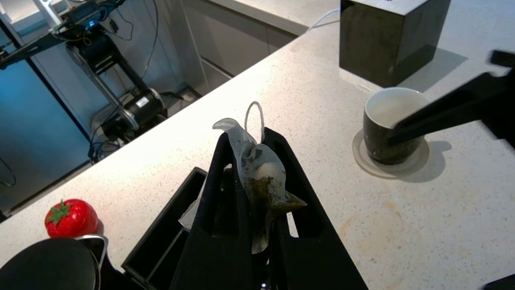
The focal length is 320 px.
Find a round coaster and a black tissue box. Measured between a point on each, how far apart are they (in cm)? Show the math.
Round coaster: at (363, 164), depth ~ 51.2 cm
Black tissue box: at (393, 25), depth ~ 51.4 cm
Offset across the image ~ 22.9 cm
Depth offset = 51.4 - 51.2 = 0.2 cm
Distance = sqrt(offset across the image**2 + depth offset**2) = sqrt(22.9**2 + 0.2**2) = 22.9 cm
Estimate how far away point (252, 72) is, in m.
0.728
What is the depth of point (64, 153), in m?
1.754
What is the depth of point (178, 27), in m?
1.508
